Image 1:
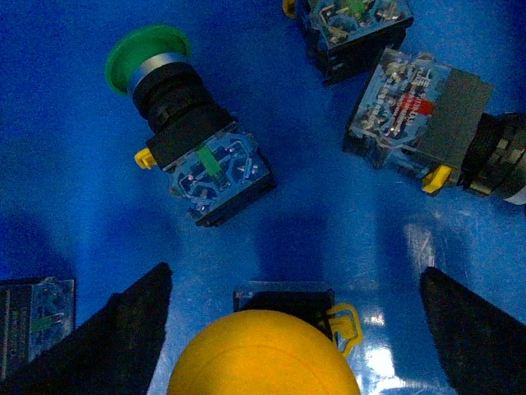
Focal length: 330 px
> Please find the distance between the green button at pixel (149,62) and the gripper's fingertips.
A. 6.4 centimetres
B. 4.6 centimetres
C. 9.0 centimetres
C. 9.0 centimetres
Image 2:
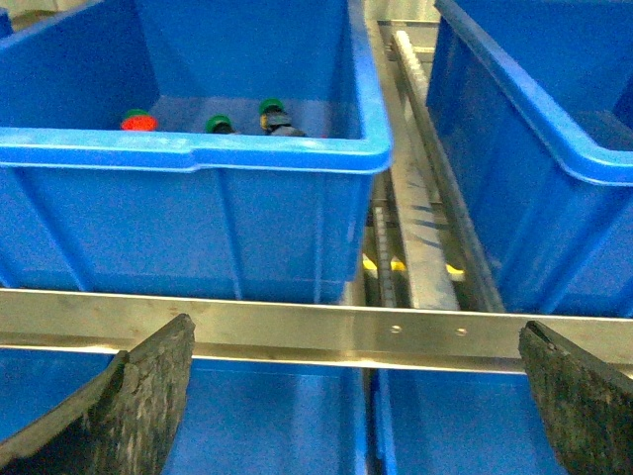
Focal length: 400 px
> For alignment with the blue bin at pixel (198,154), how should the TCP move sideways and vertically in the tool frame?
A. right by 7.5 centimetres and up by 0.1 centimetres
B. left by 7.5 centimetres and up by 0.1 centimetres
B. left by 7.5 centimetres and up by 0.1 centimetres
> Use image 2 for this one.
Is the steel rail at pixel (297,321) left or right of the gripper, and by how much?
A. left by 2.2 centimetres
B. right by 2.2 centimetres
A. left by 2.2 centimetres
